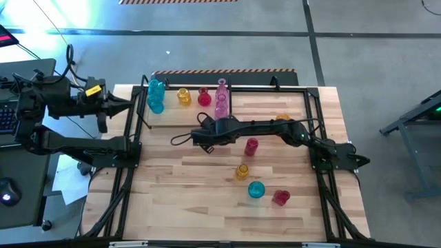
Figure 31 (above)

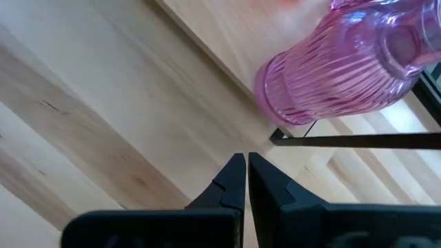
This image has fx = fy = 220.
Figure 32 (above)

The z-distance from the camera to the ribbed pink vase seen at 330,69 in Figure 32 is 13 cm.
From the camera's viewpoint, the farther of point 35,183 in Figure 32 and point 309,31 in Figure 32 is point 309,31 in Figure 32.
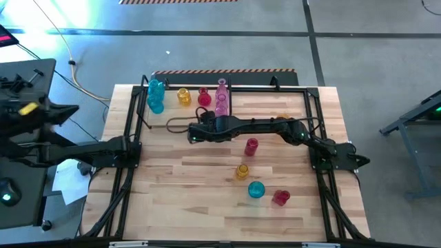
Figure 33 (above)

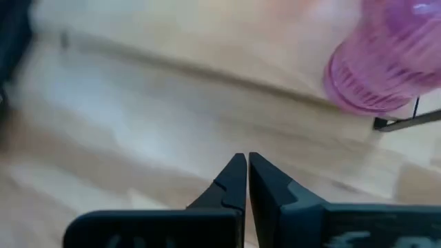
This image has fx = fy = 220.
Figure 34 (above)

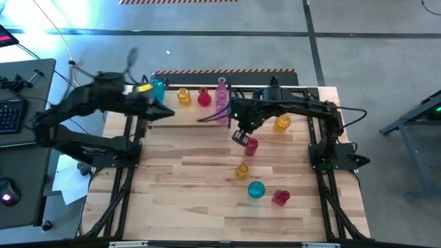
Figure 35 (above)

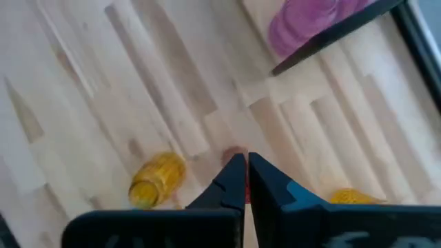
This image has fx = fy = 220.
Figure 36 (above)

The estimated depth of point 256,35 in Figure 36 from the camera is 36 cm.
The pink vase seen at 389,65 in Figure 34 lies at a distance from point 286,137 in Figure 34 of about 12 cm.
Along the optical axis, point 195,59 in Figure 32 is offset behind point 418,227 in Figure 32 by 20 cm.
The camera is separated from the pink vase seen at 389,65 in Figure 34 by 13 cm.
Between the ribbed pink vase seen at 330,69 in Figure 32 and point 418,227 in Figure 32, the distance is 11 cm.
